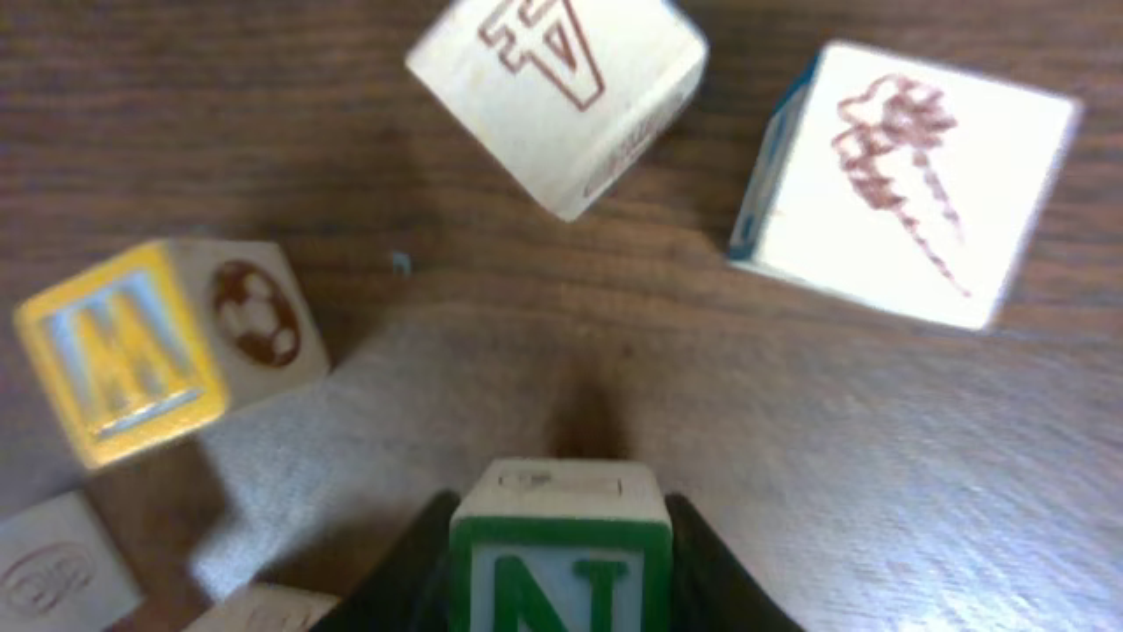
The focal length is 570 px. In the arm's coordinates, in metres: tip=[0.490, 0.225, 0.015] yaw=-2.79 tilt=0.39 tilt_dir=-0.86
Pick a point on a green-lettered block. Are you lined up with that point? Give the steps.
Green-lettered block: at (558, 532)
Going straight down, the gripper lands at: (555, 523)
Gap right in the picture ≈ 0.003 m
Gap up in the picture ≈ 0.009 m
Picture right, in the arm's axes = (cos(yaw), sin(yaw)) = (cos(-2.79), sin(-2.79)) = (-0.939, -0.344)
Picture up, in the arm's axes = (-sin(yaw), cos(yaw)) = (0.344, -0.939)
Move = gap right × picture right + gap up × picture up = 0.003 × (-0.939, -0.344) + 0.009 × (0.344, -0.939) = (0.000, -0.009) m
New position = tip + move = (0.490, 0.225) + (0.000, -0.009) = (0.490, 0.216) m
Distance to move = √(0.000² + (-0.009)²) = 0.009 m
Lined up (within 0.02 m)? 0.009 < 0.02, so yes
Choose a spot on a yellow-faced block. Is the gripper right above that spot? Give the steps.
Yellow-faced block: at (169, 336)
Going straight down, the gripper lands at: (555, 523)
Gap right in the picture ≈ -0.061 m
Gap up in the picture ≈ 0.032 m
Picture right, in the arm's axes = (cos(yaw), sin(yaw)) = (cos(-2.79), sin(-2.79)) = (-0.939, -0.344)
Picture up, in the arm's axes = (-sin(yaw), cos(yaw)) = (0.344, -0.939)
Move = gap right × picture right + gap up × picture up = -0.061 × (-0.939, -0.344) + 0.032 × (0.344, -0.939) = (0.068, -0.009) m
New position = tip + move = (0.490, 0.225) + (0.068, -0.009) = (0.558, 0.216) m
Distance to move = √(0.068² + (-0.009)²) = 0.069 m
Lined up (within 0.02 m)? 0.069 ≥ 0.02, so no
